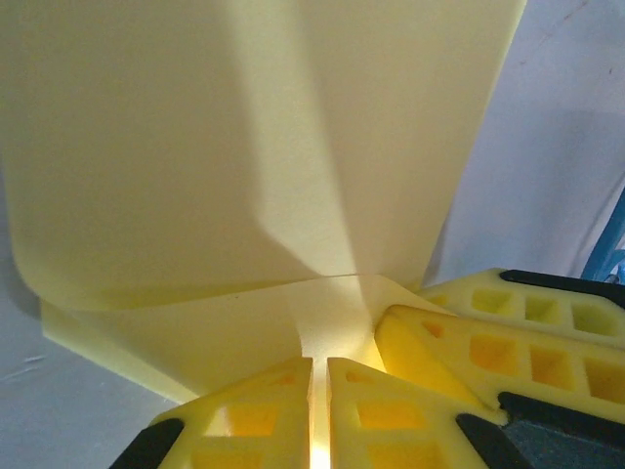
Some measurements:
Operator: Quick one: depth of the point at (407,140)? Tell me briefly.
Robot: I'd estimate 8.9 centimetres.
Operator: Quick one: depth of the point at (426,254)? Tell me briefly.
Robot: I'd estimate 11.6 centimetres.
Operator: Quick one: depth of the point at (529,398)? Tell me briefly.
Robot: I'd estimate 7.9 centimetres.
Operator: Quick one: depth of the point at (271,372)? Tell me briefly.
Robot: I'd estimate 8.1 centimetres.
